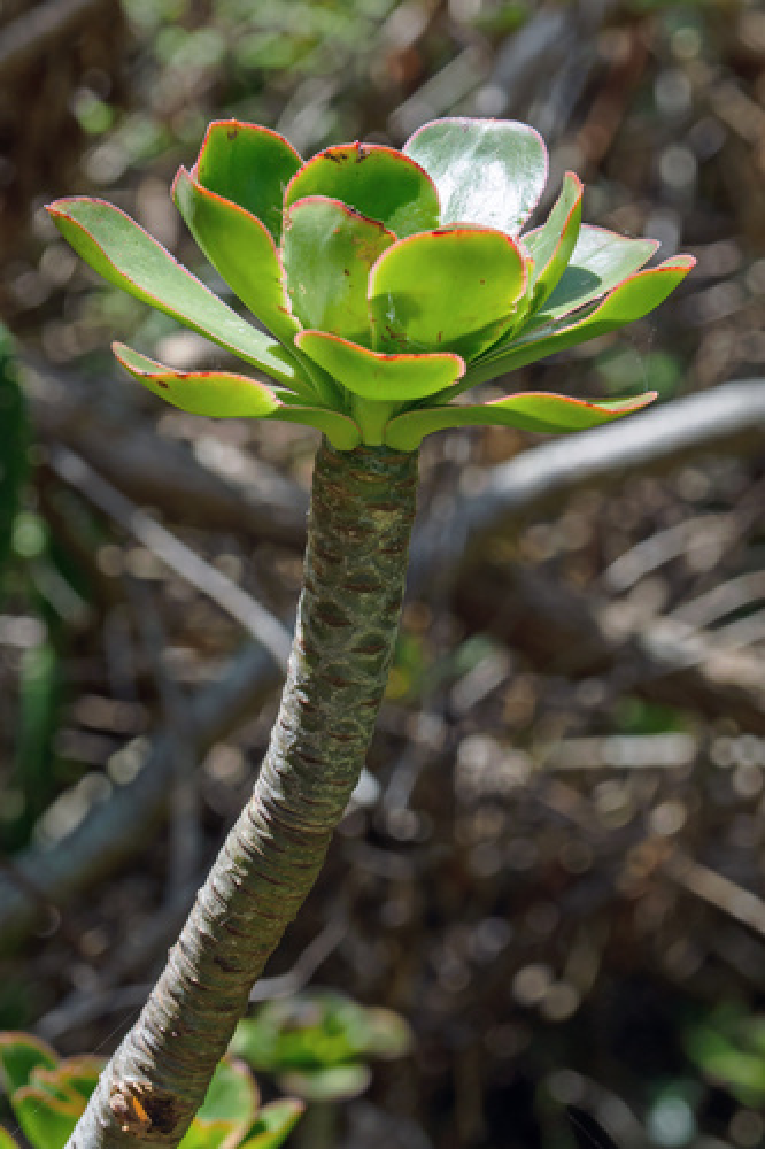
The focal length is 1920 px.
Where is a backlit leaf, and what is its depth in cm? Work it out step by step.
Pixel: (233, 398)
Edges: (116, 355), (359, 435)
Span in pixels = sqrt((359 - 116)**2 + (435 - 355)**2) = 256 px
Real span ~ 7.1 cm
Depth = focal length * real span / span in pixels = 1920 * 7.1 / 256 = 53.2 cm
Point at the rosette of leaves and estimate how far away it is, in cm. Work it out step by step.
Pixel: (377, 281)
Edges: (65, 235), (671, 290)
Span in pixels = sqrt((671 - 65)**2 + (290 - 235)**2) = 608 px
Real span ~ 17.3 cm
Depth = focal length * real span / span in pixels = 1920 * 17.3 / 608 = 54.6 cm
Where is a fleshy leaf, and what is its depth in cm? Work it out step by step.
Pixel: (513, 417)
Edges: (387, 428), (655, 396)
Span in pixels = sqrt((655 - 387)**2 + (428 - 396)**2) = 270 px
Real span ~ 7.6 cm
Depth = focal length * real span / span in pixels = 1920 * 7.6 / 270 = 54.0 cm
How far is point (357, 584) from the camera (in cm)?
53.4
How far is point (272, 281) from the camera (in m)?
0.558
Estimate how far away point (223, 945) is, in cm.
54.8
